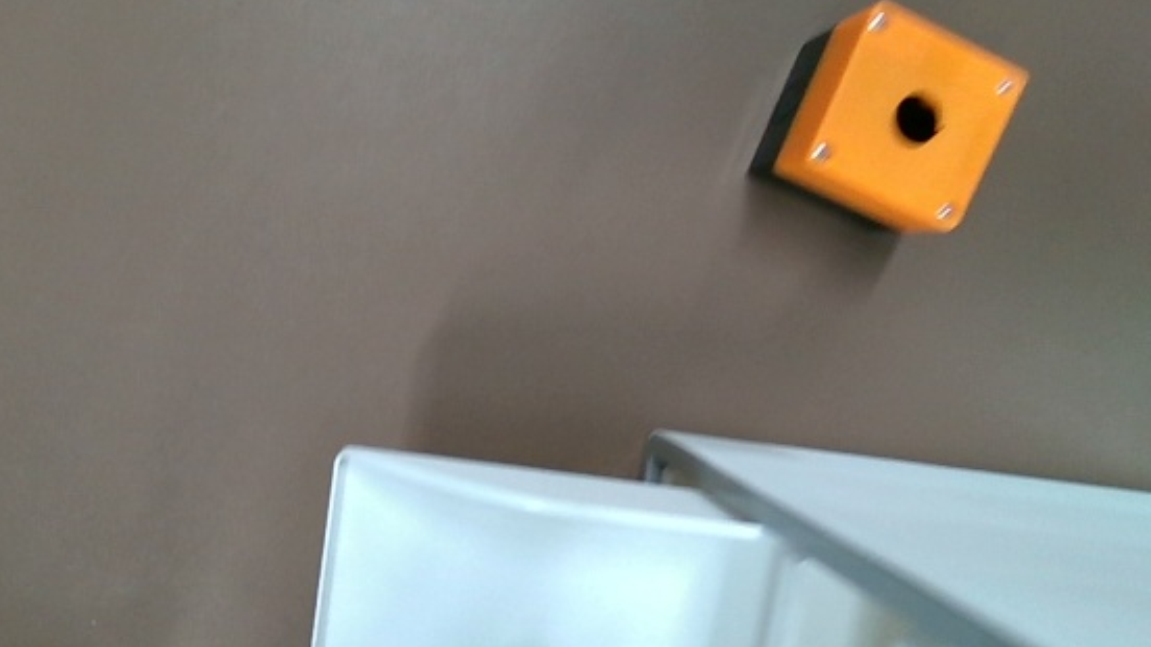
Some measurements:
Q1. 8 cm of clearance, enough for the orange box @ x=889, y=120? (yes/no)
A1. no

